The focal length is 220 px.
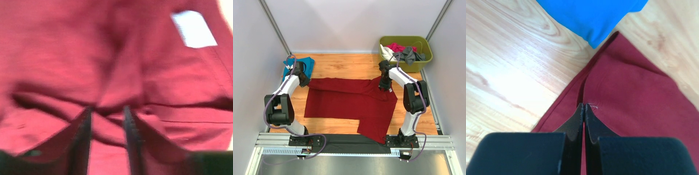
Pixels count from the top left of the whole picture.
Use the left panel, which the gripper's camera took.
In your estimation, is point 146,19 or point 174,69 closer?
point 146,19

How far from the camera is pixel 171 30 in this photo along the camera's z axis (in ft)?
0.478

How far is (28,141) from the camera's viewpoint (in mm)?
185

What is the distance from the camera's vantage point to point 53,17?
130 millimetres

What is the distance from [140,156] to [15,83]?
0.384ft

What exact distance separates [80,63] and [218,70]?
0.104 metres

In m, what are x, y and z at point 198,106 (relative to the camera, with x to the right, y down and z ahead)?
(0.070, 0.016, 0.191)

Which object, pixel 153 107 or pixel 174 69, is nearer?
pixel 174 69

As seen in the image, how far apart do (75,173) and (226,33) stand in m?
0.132

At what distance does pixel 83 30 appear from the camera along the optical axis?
13.8 centimetres

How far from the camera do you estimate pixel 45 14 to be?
0.418ft

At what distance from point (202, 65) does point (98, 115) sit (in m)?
0.087

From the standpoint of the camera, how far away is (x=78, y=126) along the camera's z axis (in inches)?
4.22

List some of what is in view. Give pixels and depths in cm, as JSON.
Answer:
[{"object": "small white label", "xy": [194, 28], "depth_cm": 14.8}, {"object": "red cloth", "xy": [61, 43], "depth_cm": 14.1}]

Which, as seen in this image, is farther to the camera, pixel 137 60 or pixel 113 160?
pixel 113 160

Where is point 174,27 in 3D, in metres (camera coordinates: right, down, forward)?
(0.038, -0.040, 0.144)

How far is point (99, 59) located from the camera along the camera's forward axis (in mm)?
152

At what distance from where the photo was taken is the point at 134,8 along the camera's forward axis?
134 millimetres
